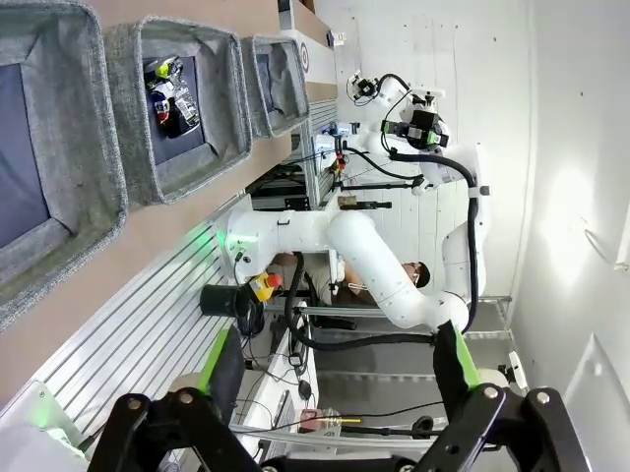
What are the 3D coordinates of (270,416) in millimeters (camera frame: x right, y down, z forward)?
(-146, 520, 973)

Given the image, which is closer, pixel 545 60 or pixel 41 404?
pixel 41 404

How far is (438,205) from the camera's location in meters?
3.628

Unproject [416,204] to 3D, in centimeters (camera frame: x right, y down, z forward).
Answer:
(103.3, -40.4, 366.9)

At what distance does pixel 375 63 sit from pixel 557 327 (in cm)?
298.3

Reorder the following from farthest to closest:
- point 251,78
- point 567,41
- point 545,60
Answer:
point 545,60
point 567,41
point 251,78

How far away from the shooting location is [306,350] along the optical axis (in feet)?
4.603

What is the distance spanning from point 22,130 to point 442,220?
3.804 metres

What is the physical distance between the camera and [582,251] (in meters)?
2.174

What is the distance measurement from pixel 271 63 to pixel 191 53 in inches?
14.82

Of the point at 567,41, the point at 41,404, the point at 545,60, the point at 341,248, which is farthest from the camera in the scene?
the point at 545,60

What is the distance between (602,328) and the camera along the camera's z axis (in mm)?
1797

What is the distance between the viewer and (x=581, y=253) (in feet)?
7.174

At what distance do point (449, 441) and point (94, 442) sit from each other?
58.3cm

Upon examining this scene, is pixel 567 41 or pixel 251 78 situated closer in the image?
pixel 251 78

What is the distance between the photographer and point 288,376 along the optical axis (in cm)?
115.7

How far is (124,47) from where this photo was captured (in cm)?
28.8

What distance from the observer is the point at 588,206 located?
2.087 meters

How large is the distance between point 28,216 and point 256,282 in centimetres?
81.2

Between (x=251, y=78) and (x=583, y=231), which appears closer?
(x=251, y=78)

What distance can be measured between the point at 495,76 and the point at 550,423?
3776 millimetres

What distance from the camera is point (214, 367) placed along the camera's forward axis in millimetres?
112

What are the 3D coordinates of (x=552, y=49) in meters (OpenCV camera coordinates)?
(2.057, -1.698, 2.333)
